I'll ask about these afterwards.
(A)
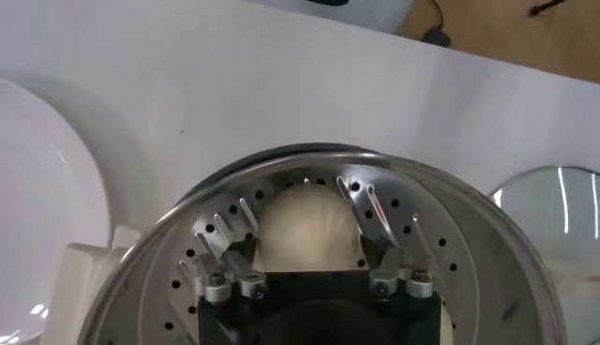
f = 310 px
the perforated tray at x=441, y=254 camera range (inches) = 10.1
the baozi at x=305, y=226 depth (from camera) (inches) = 9.2
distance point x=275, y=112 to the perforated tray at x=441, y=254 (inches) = 9.4
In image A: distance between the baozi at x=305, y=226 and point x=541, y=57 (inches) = 51.1
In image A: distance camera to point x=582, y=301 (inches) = 17.7
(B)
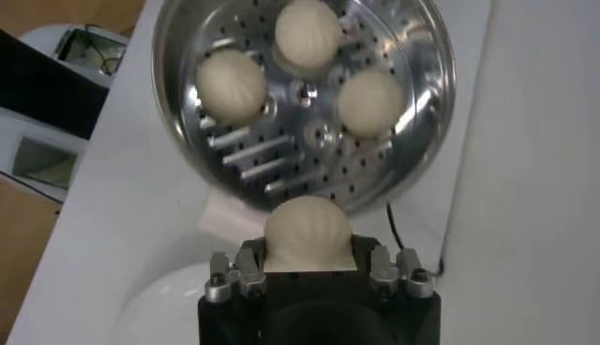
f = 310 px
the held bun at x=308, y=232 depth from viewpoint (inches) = 9.1
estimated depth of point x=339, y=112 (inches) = 13.9
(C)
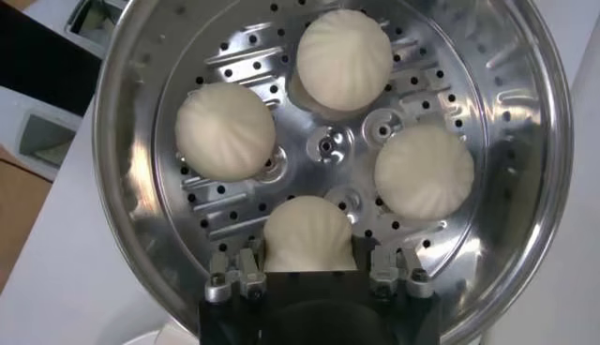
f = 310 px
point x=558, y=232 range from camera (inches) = 16.8
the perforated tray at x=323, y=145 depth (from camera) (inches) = 10.1
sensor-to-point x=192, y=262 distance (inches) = 9.4
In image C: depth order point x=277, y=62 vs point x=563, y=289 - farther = point x=563, y=289
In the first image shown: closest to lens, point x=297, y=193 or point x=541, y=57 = point x=297, y=193
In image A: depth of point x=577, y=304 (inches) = 17.7
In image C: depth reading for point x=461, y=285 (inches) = 8.9
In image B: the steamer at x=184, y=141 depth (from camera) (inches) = 10.8
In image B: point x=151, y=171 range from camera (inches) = 18.8
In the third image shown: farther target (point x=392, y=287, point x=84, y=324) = point x=84, y=324
